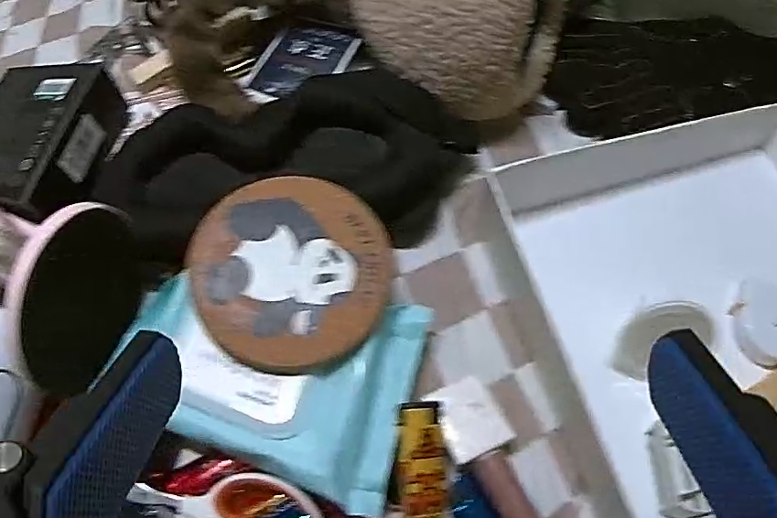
<question>What's the range from the camera to the wooden oval lid at 290,264? Measure in cm. Roughly is fine. Format: JSON</question>
<answer>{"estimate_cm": 25}</answer>
<question>How much is the width of the wooden oval lid at 290,264? Measure in cm. Roughly is fine. Format: JSON</question>
<answer>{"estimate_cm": 10}</answer>
